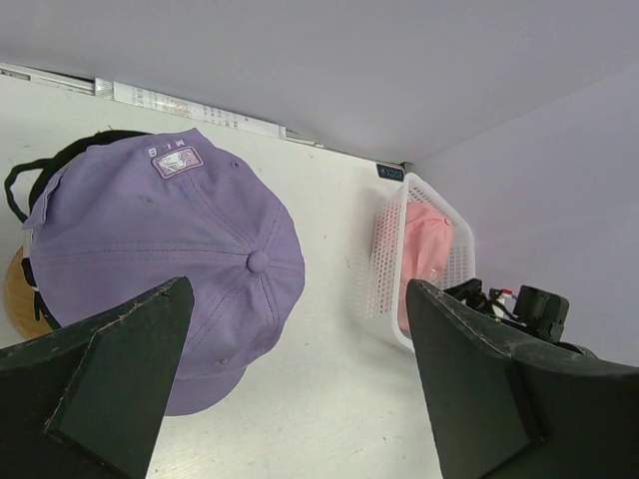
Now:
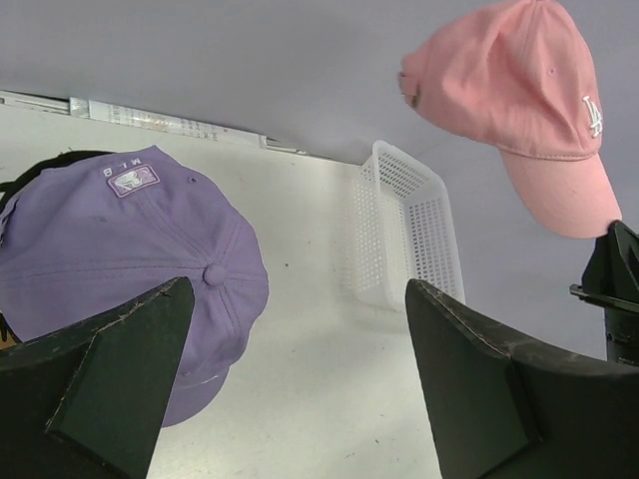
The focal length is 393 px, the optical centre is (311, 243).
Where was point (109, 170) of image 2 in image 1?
[154, 150]
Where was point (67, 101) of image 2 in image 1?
[92, 81]
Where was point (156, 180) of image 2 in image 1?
[199, 162]
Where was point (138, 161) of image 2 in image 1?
[182, 142]
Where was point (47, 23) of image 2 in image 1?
[80, 0]
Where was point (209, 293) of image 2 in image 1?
[251, 281]
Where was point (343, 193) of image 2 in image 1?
[359, 188]
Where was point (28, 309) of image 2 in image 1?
[71, 288]
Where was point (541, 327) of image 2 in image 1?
hidden
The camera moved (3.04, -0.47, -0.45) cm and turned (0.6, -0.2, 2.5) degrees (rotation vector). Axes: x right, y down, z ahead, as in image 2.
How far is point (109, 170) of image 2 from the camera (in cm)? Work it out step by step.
Same point in image 1: (154, 150)
Lens distortion: small
With the camera's turn undone = (154, 150) rotated by (-0.6, 0.2, -2.5) degrees = (152, 161)
Disparity in x = 152 − 109 = 43 px
Pixels from centre = 152 − 311 = -159 px
Depth = (focal length × move right − pixels from centre × move ahead) / disparity = (393 × 3.04 − (-159) × (-0.45)) / 43 = (1194.72 − 71.55) / 43 = 1123.17 / 43 = 26.1 cm
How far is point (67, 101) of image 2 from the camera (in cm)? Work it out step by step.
Same point in image 1: (92, 81)
Lens distortion: small
With the camera's turn undone = (92, 81) rotated by (-0.6, 0.2, -2.5) degrees = (88, 96)
Disparity in x = 88 − 67 = 21 px
Pixels from centre = 88 − 311 = -223 px
Depth = (focal length × move right − pixels from centre × move ahead) / disparity = (393 × 3.04 − (-223) × (-0.45)) / 21 = (1194.72 − 100.35) / 21 = 1094.37 / 21 = 52.1 cm
